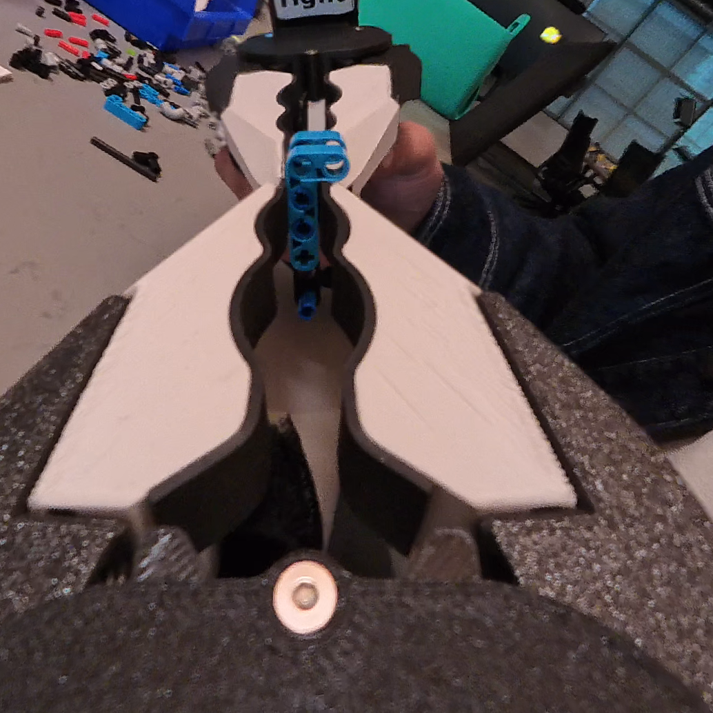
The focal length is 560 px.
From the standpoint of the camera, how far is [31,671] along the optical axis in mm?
51

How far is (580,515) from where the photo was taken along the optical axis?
70mm

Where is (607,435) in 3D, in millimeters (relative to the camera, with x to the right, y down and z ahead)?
(32, 9, 78)

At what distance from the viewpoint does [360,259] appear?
10.3 cm

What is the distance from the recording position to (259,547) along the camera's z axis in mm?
211

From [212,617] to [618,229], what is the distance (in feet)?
1.342

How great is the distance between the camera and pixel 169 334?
8.5cm

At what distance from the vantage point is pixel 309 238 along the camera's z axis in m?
0.136

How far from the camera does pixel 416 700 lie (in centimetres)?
5.3

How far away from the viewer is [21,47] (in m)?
0.348

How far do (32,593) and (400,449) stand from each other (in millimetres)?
42

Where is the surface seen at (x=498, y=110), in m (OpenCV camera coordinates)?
(0.305, -0.535, 1.135)

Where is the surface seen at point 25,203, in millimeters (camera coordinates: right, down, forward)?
(-164, -76, 253)

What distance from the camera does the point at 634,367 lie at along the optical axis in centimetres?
35.3
